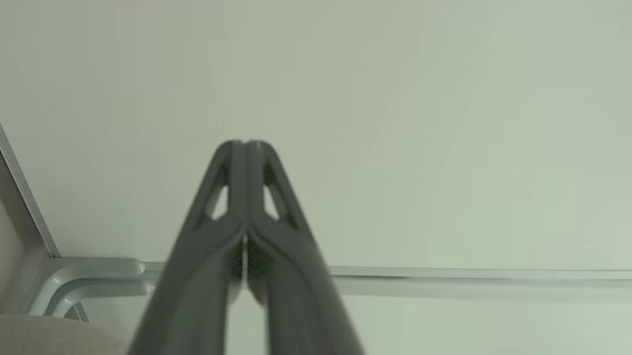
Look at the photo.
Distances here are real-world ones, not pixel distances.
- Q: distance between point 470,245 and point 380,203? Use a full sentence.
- The distance of point 470,245 from point 380,203 is about 7.2 inches.
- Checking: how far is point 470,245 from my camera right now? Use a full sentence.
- The camera sees point 470,245 at a depth of 34.4 inches.
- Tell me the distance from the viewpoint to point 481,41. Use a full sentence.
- Relative to the camera, point 481,41 sits at a depth of 23.8 inches.
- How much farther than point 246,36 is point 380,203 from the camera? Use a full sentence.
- The extra depth of point 380,203 over point 246,36 is 8.3 inches.
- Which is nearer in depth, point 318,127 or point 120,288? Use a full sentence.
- Looking at point 318,127 and point 120,288, the camera sits closer to point 318,127.
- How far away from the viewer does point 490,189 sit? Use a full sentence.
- The distance from the camera to point 490,189 comes out to 30.7 inches.
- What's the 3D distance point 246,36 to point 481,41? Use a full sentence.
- The distance separating point 246,36 and point 481,41 is roughly 10.9 inches.
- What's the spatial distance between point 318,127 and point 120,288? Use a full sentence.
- The segment joining point 318,127 and point 120,288 has a length of 20.8 inches.
